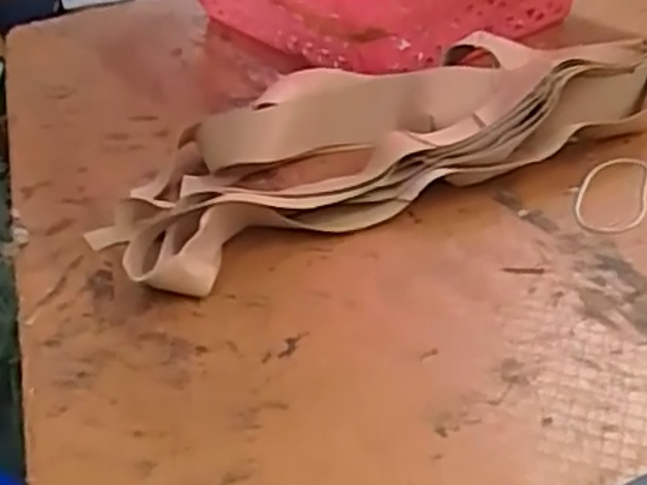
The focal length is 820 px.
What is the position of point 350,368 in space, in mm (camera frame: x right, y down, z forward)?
(15, 69, 457)

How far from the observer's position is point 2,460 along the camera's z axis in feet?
2.61

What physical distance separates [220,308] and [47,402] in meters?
0.11

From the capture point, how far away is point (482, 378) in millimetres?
438

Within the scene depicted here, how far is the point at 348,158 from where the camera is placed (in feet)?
2.13

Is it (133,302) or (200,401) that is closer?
(200,401)

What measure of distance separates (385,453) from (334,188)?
23.0cm

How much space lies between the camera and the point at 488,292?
49.1 centimetres

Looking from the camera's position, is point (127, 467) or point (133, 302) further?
point (133, 302)

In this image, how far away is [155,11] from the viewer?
97.4 cm

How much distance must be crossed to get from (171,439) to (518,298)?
20.8 cm

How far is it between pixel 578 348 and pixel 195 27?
0.63 m

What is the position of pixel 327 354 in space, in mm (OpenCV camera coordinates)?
(3, 63, 471)

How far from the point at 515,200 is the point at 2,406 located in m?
0.47

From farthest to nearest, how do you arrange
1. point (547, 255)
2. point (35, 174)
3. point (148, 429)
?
point (35, 174)
point (547, 255)
point (148, 429)

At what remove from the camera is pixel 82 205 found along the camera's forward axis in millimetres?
643

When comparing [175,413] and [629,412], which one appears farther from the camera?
[175,413]

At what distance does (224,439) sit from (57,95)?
52.0cm

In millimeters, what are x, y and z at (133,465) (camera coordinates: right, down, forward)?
(-94, 111, 431)

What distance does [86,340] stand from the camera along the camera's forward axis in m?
0.51

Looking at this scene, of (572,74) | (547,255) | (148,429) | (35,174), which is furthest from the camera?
(35,174)

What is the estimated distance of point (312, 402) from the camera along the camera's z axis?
443 millimetres

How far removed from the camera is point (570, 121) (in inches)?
22.72
